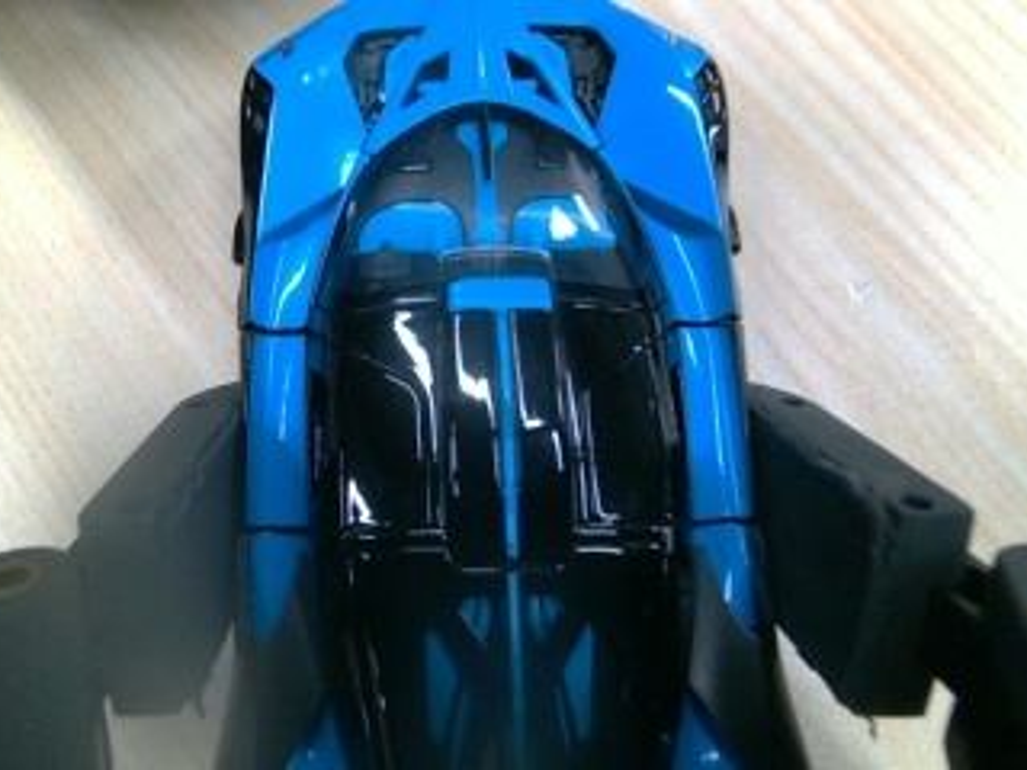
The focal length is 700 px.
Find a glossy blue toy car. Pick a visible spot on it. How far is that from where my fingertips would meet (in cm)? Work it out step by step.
Where the fingertips would meet: at (477, 425), depth ≈ 11.2 cm
Glossy blue toy car: at (502, 617), depth ≈ 6.7 cm
Forward = object depth − fingertip depth = 6.7 − 11.2 = -4.5 cm
Right of the fingertips ≈ -0.1 cm
Down from the fingertips ≈ 1.6 cm
Straight-line distance = √(forward² + right² + down²) = √((-4.5)² + (-0.1)² + 1.6²) = 4.8 cm
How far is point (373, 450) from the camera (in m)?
0.074
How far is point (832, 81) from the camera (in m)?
0.123
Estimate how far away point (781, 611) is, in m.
0.073
